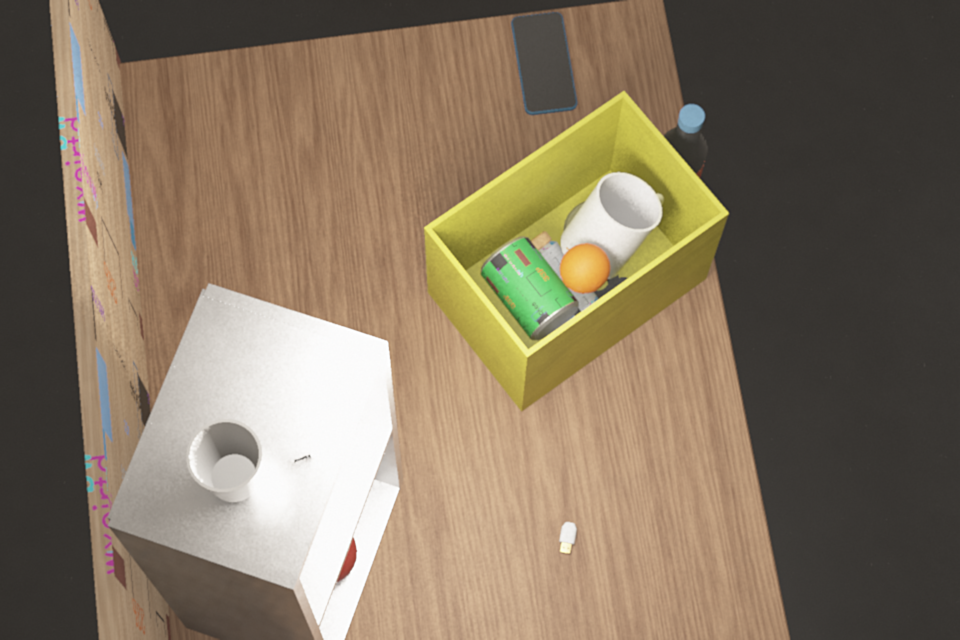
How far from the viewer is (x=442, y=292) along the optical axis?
236.0 centimetres

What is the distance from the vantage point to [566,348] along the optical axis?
226.6cm

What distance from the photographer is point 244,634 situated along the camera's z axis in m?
2.17

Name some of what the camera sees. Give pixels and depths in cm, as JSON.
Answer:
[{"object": "plug", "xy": [567, 537], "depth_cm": 232.1}, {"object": "can", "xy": [529, 288], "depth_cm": 226.2}]

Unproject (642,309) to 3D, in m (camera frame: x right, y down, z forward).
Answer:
(0.202, -0.013, 2.355)

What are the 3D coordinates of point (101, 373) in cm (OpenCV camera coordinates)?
(-40.1, 5.7, 200.6)

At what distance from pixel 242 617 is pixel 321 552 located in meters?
0.11

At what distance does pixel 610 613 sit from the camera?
7.547ft

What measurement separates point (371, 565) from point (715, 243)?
1.892ft

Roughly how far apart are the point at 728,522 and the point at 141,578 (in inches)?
28.52

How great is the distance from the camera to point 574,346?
228.3 centimetres

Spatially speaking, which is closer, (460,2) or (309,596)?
(309,596)

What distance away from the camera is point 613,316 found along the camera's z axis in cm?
228.7

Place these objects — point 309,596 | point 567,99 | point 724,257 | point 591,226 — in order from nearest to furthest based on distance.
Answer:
point 309,596
point 591,226
point 567,99
point 724,257

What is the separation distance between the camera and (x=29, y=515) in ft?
9.77

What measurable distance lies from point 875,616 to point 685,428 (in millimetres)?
736

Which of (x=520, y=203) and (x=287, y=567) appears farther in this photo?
(x=520, y=203)

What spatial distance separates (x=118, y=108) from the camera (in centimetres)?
246.8
